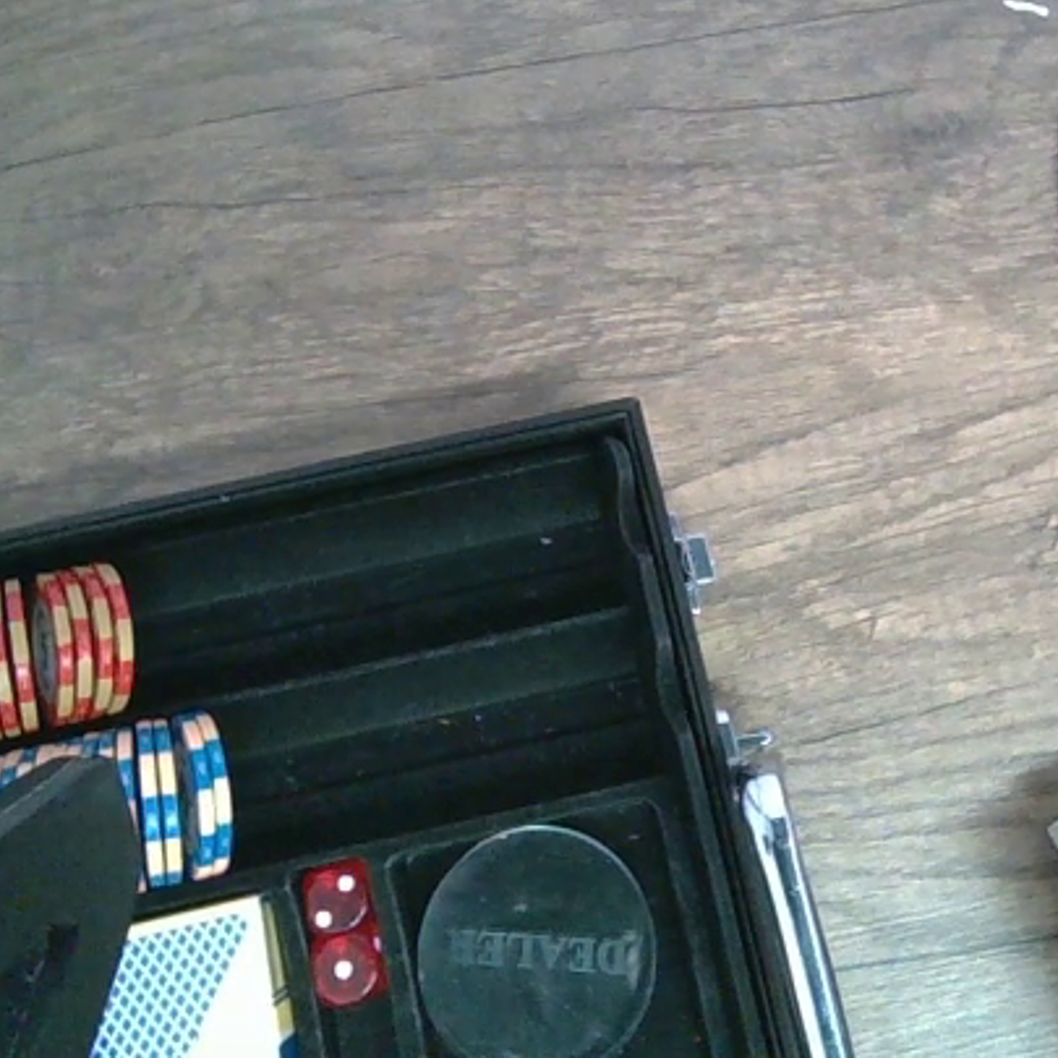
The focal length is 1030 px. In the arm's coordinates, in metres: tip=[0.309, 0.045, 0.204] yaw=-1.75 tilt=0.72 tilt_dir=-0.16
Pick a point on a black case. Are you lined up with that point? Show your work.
Black case: at (437, 646)
Going straight down, the gripper lands at: (618, 767)
Offset right in the picture ~ -0.048 m
Offset up in the picture ~ 0.032 m
Picture right, in the arm's axes = (cos(yaw), sin(yaw)) = (cos(-1.75), sin(-1.75)) = (-0.178, -0.984)
Picture up, in the arm's axes = (-sin(yaw), cos(yaw)) = (0.984, -0.178)
Move = offset right * picture right + offset up * picture up = -0.048 * (-0.178, -0.984) + 0.032 * (0.984, -0.178) = (0.040, 0.042) m
Target = tip + move = (0.309, 0.045) + (0.040, 0.042) = (0.349, 0.087) m
Distance to move = sqrt(0.040**2 + 0.042**2) = 0.058 m
Lined up (within 0.02 m)? 0.058 >= 0.02, so no
